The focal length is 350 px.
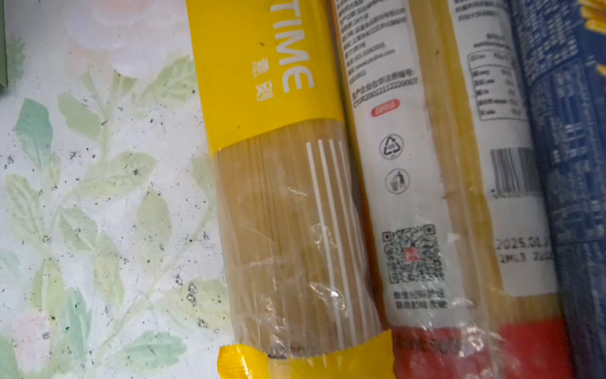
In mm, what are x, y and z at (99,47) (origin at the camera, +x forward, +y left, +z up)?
(235, 146, 95)

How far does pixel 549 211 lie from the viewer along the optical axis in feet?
0.545

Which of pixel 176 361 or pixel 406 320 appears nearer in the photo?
pixel 406 320

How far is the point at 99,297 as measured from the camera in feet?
0.657

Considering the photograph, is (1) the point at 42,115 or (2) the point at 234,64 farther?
(1) the point at 42,115

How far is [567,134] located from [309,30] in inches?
4.67

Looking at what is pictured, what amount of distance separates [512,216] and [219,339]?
0.154 metres

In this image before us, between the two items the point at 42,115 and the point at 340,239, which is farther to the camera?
the point at 42,115

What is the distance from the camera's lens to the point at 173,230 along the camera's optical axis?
0.205 m

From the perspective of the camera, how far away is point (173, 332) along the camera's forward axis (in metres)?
0.193

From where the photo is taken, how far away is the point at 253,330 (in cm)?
15.7

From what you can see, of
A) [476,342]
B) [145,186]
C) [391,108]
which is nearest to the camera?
[476,342]

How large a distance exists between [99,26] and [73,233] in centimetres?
14.1

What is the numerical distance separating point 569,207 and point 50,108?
301mm

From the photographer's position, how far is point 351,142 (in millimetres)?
191

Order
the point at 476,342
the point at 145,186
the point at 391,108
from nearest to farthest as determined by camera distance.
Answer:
the point at 476,342 → the point at 391,108 → the point at 145,186

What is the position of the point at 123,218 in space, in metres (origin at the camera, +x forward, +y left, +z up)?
(0.209, 0.118, -0.018)

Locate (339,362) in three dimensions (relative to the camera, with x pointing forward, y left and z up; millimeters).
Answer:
(149, -15, -70)

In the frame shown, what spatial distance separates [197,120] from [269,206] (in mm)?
85

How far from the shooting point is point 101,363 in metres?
0.192

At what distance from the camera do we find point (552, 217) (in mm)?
165

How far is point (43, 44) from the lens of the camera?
240 millimetres

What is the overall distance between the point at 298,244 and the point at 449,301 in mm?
66
